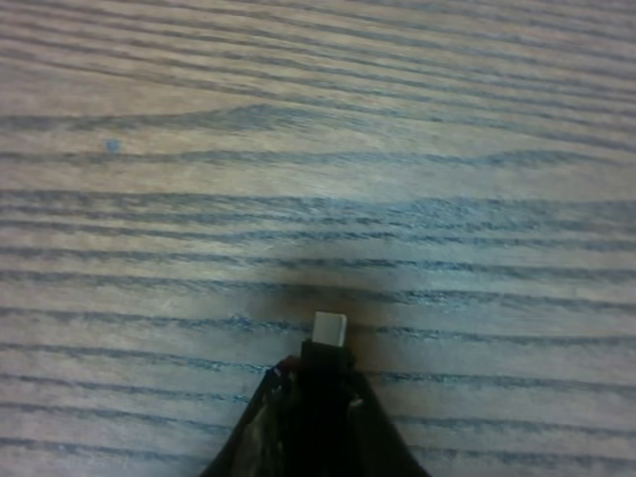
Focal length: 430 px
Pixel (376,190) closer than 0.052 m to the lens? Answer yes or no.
no

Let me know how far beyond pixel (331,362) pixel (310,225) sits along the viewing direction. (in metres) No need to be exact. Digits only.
0.02

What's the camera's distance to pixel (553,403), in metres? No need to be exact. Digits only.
0.10

